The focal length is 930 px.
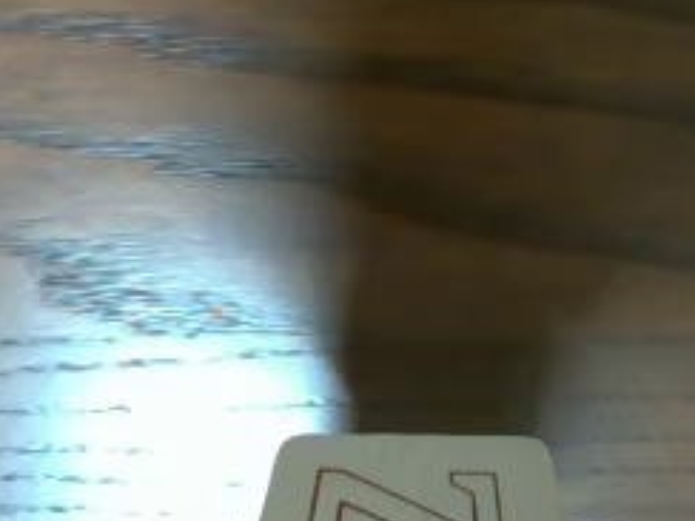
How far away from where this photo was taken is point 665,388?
12.1cm

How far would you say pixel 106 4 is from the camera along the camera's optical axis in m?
0.112

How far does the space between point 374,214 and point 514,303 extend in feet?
0.070

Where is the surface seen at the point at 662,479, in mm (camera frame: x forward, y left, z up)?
(125, -43, -30)

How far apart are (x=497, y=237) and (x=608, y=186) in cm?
1.5

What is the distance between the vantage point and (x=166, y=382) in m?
0.125

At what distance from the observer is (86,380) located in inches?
4.96

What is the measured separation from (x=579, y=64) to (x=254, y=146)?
4.1 cm

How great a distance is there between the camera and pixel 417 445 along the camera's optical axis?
96mm

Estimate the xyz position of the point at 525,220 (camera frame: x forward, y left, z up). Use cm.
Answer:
(11.6, -2.3, 0.5)

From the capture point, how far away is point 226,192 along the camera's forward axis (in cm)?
11.7

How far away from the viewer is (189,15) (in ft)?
0.366

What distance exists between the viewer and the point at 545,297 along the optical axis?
0.118 m

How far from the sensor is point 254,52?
11.2cm

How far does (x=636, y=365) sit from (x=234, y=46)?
0.066 m

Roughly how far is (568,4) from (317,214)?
0.130 feet

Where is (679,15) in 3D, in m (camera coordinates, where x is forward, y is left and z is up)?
(0.107, -0.039, 0.029)
